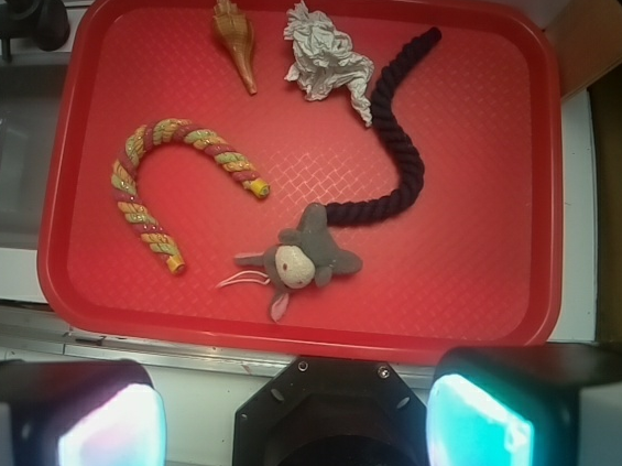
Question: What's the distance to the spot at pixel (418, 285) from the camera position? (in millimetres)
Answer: Roughly 262 millimetres.

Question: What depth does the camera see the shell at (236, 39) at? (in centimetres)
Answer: The depth is 26.4 centimetres.

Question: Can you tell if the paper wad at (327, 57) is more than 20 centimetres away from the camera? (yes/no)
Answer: yes

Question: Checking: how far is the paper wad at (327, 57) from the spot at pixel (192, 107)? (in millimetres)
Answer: They're about 105 millimetres apart.

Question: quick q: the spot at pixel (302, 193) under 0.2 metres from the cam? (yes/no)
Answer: no

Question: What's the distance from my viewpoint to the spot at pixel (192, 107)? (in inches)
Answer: It's about 10.6 inches away.

